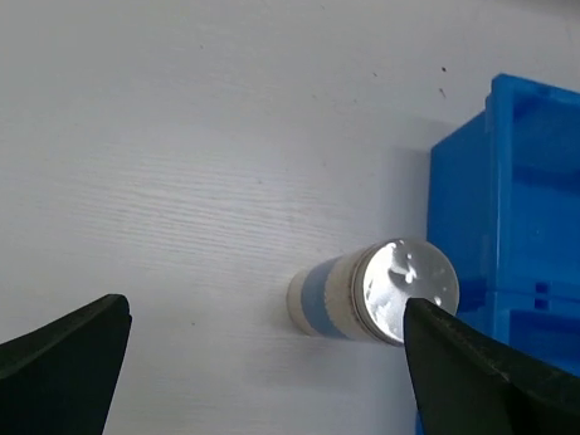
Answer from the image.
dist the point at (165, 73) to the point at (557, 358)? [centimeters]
42.2
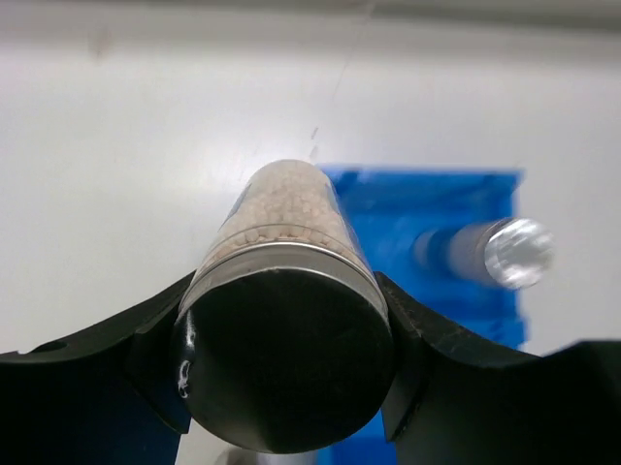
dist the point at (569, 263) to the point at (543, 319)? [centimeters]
7.9
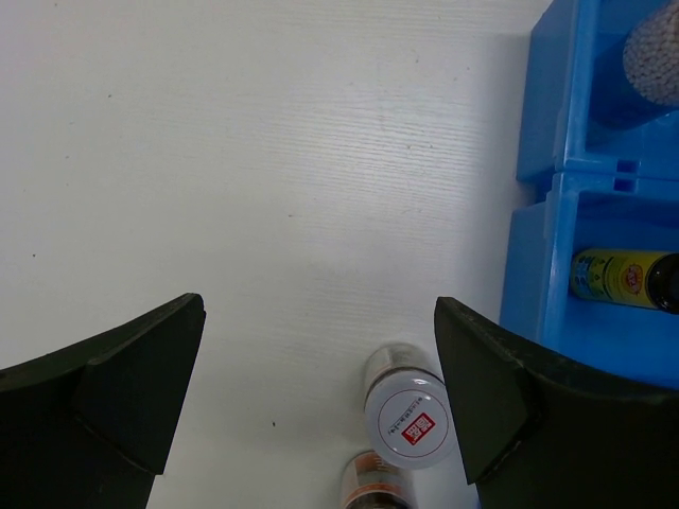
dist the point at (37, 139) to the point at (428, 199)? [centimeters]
35.9
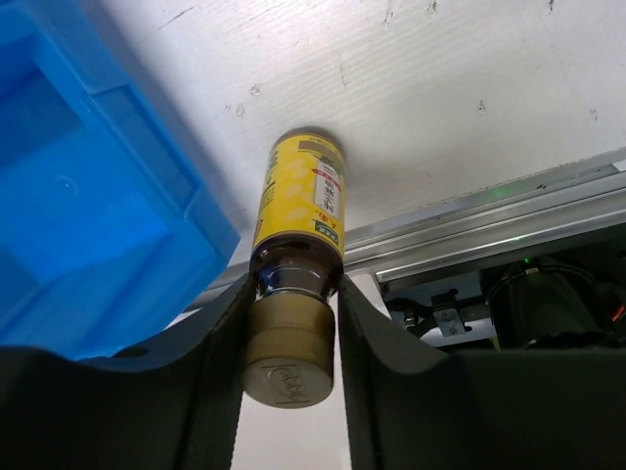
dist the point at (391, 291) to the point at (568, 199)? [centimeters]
12.5
